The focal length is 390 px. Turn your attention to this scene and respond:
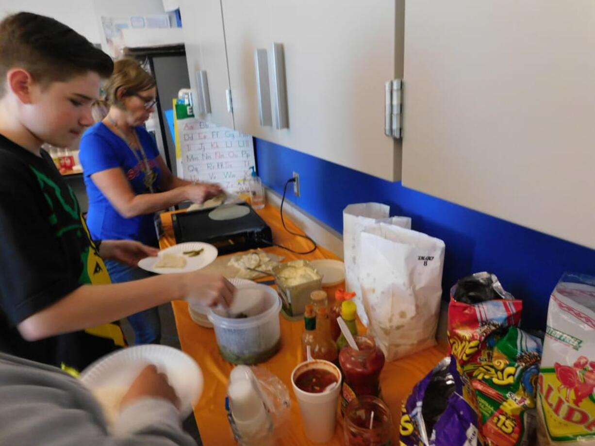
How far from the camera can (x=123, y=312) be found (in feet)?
2.71

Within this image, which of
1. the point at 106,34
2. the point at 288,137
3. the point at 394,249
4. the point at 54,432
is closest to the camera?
the point at 54,432

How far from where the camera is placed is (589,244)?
1.24 ft

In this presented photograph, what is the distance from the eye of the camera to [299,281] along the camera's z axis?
1078 millimetres

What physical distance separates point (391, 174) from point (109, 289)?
2.03 feet

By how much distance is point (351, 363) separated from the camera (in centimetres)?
71

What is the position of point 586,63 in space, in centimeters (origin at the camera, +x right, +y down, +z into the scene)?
(26, -14, 35)

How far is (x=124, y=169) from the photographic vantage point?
5.06 ft

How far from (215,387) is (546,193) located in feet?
2.50

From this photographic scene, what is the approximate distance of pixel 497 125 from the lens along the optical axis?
0.44 meters

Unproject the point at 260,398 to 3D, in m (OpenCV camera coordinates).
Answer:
(-0.07, 0.33, 0.72)

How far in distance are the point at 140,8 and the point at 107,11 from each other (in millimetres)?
288

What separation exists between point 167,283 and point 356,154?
51 cm

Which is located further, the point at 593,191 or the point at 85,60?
the point at 85,60

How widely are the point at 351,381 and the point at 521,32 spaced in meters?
0.60

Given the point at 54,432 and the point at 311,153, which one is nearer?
the point at 54,432

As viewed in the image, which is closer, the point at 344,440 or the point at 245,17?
the point at 344,440

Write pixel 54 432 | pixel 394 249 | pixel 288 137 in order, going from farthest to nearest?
1. pixel 288 137
2. pixel 394 249
3. pixel 54 432

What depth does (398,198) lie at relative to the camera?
1.13m

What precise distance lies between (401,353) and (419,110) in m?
0.58

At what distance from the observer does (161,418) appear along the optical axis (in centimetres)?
51

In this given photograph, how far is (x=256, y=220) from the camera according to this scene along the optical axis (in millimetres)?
1625

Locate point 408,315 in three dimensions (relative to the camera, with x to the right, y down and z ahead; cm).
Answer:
(24, 20, 84)
